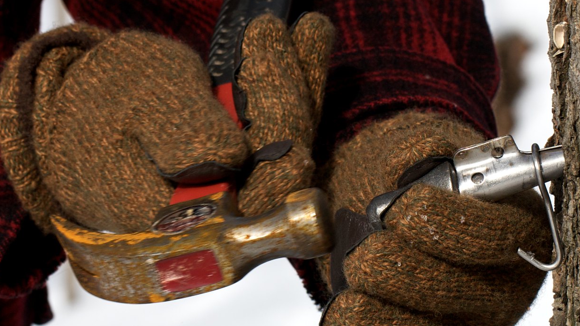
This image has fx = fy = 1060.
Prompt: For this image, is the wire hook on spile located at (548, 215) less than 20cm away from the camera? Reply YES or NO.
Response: NO.

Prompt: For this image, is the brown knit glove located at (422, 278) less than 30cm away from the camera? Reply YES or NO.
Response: NO.

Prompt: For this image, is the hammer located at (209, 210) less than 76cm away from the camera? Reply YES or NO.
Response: YES.

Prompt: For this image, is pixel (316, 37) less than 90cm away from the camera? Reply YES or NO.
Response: YES.

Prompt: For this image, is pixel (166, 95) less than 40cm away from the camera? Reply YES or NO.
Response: NO.

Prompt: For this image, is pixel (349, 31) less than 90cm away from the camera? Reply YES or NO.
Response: YES.

